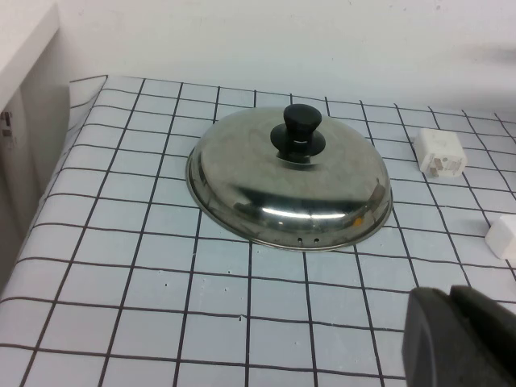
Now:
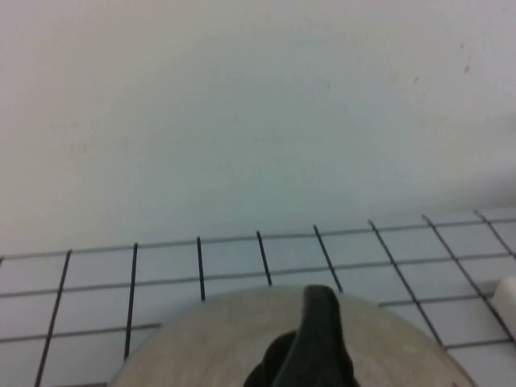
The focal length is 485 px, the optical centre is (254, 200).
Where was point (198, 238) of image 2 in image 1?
[255, 89]
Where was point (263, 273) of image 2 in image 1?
hidden
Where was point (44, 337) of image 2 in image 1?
[171, 114]
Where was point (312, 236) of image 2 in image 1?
[323, 101]
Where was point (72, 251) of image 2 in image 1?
[182, 82]
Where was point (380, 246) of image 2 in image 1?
[362, 112]
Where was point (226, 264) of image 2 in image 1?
[269, 103]
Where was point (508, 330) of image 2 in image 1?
[416, 157]
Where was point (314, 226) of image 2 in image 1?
[325, 96]
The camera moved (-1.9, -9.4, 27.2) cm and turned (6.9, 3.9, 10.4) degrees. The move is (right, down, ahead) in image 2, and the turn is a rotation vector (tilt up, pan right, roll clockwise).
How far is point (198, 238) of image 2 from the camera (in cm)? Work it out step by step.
In image 1: (255, 89)
Lens distortion: small
With the camera's turn undone = (255, 89) rotated by (-6.9, -3.9, -10.4) degrees = (208, 153)
Disparity in y = 153 - 238 = -85 px
Pixels from centre = 153 - 200 = -47 px
Depth = (focal length × move down - pixels from centre × move ahead) / disparity = (485 × (-9.4) - (-47) × 27.2) / (-85) = (-4559 - (-1278.4)) / (-85) = -3280.6 / (-85) = 38.6 cm
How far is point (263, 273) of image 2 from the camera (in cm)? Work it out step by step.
In image 1: hidden, so can't triangulate
Estimated depth ≈ 35.6 cm
